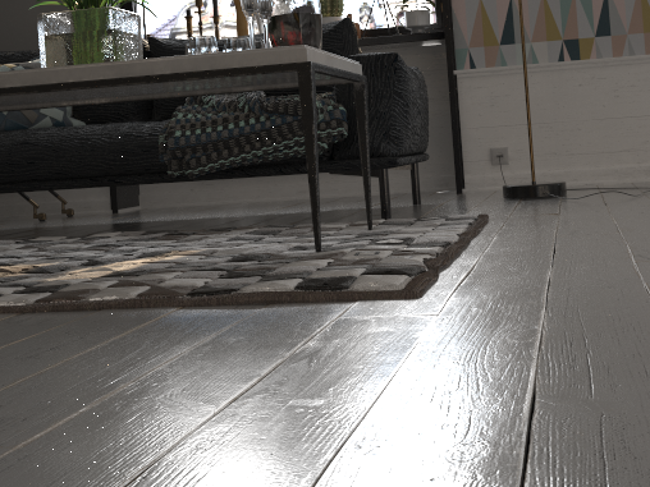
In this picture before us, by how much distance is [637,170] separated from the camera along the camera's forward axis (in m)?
5.32

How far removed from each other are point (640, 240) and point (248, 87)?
4.17 feet

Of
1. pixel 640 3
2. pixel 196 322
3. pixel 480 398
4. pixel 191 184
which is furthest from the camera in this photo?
pixel 191 184

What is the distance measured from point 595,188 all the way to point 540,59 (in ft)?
2.59

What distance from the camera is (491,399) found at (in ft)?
3.76

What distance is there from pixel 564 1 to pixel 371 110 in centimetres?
186

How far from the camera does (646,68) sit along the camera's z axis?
5272 millimetres

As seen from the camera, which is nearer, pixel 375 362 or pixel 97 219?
pixel 375 362

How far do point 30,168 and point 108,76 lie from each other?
1505 mm

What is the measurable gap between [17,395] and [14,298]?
86 cm

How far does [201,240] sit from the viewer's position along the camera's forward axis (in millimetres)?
3351

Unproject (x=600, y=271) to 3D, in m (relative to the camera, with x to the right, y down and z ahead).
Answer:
(0.51, 0.05, 2.11)

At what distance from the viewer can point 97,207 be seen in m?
5.91

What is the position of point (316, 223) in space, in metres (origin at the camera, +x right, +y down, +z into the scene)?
(-0.02, -0.05, 2.66)

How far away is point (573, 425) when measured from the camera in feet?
3.41

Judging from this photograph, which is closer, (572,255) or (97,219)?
(572,255)

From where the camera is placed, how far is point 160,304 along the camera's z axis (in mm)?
2032

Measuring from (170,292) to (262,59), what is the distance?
2.55 feet

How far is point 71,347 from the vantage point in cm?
167

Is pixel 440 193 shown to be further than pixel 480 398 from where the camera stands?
Yes

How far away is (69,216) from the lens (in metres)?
5.83

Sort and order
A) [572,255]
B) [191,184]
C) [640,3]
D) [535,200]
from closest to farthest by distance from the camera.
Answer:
[572,255]
[535,200]
[640,3]
[191,184]

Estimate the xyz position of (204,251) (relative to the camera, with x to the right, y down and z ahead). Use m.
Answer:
(-0.31, 0.02, 2.90)
